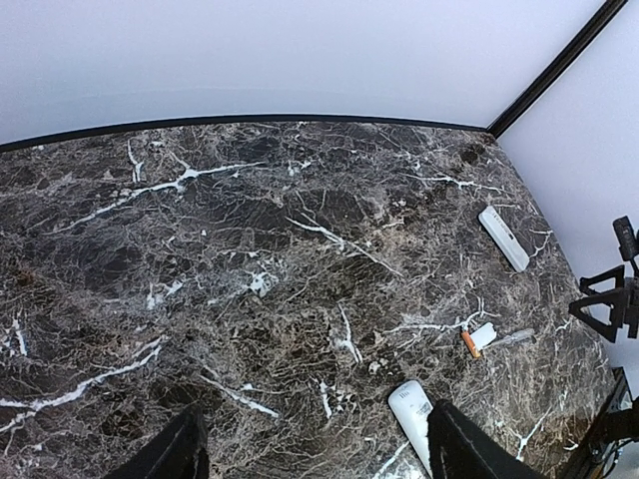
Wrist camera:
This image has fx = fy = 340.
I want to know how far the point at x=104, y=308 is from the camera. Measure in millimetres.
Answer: It's roughly 291 millimetres from the lens.
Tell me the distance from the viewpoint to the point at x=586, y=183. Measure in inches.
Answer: About 24.9 inches from the camera.
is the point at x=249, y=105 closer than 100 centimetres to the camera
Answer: Yes
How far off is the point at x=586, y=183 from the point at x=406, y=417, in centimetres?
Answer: My estimate is 71.8 centimetres.
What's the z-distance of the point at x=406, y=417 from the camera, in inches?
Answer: Roughly 13.1 inches from the viewpoint.
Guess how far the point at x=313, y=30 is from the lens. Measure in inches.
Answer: The depth is 15.8 inches.
